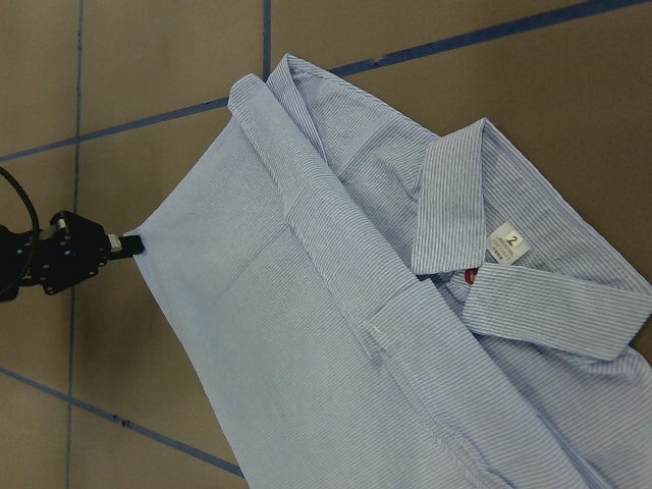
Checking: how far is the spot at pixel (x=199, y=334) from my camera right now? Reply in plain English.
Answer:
Maybe 51.5 cm.
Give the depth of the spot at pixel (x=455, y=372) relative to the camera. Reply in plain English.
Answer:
Somewhere near 32.9 cm.
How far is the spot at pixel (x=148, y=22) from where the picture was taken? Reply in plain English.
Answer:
Close to 60.2 cm.
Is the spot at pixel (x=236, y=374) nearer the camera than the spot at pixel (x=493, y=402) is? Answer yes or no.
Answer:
no
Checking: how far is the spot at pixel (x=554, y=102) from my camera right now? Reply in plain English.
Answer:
Maybe 31.8 cm.
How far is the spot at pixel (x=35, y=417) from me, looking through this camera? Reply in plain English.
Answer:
Somewhere near 75.6 cm.
